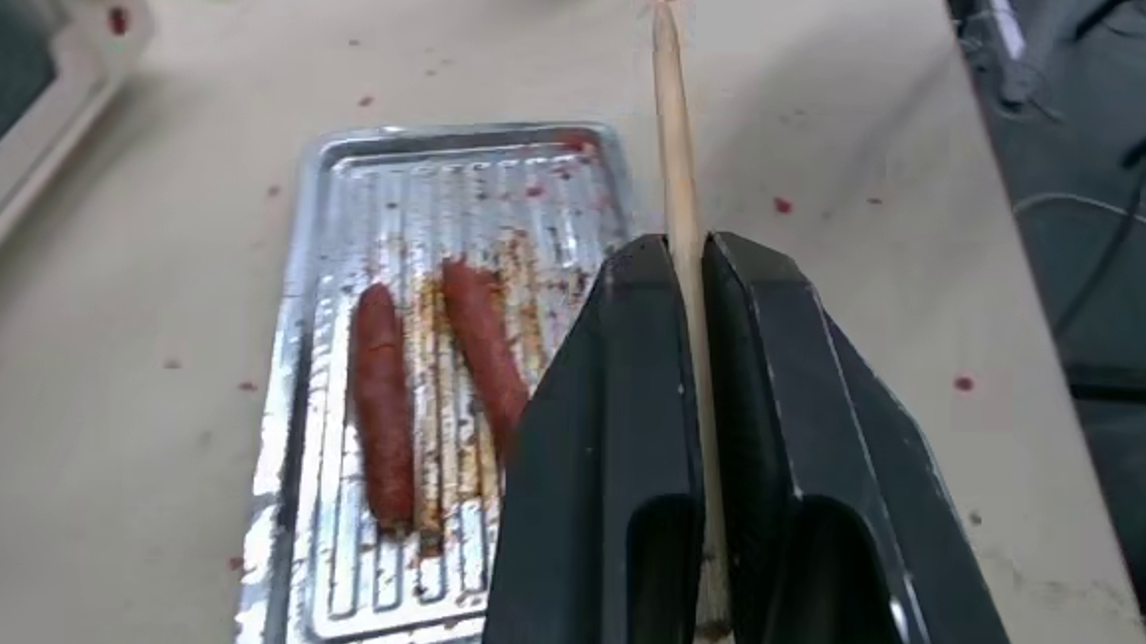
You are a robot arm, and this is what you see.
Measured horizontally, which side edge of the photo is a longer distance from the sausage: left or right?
right

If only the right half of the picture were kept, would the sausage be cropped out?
yes

